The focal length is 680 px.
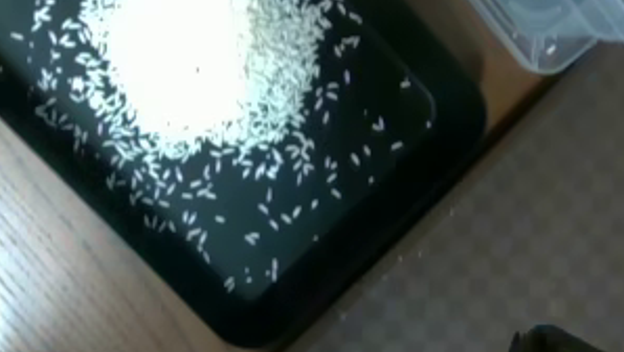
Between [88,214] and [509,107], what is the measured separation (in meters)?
0.249

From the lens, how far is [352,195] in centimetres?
39.6

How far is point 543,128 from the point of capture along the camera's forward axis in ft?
1.383

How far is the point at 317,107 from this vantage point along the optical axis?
1.261 ft

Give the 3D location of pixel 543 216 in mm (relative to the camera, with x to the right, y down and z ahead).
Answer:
(133, 23, 428)

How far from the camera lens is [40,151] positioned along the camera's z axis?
338 millimetres

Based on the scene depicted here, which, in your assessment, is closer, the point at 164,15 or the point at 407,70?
the point at 164,15

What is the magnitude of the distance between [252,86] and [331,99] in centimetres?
4.6

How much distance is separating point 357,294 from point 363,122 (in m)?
0.098

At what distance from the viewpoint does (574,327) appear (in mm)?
443

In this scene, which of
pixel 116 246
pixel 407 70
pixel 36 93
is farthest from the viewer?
pixel 407 70

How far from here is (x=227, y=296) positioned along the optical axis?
0.384 m

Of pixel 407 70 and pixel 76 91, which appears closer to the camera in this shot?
pixel 76 91

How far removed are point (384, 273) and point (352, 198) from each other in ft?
0.157

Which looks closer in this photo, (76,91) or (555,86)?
(76,91)

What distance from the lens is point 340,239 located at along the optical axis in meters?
0.396

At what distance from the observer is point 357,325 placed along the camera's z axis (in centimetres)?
40.6

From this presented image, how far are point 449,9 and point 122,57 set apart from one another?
187 millimetres

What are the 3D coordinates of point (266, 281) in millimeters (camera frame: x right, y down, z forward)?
(-27, 59, 389)

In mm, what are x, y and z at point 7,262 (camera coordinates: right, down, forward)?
(-165, 48, 353)

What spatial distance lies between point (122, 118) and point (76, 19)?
5.8 centimetres

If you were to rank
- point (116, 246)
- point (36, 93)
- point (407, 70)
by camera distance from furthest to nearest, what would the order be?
point (407, 70) > point (116, 246) > point (36, 93)

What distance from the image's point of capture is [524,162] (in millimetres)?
421
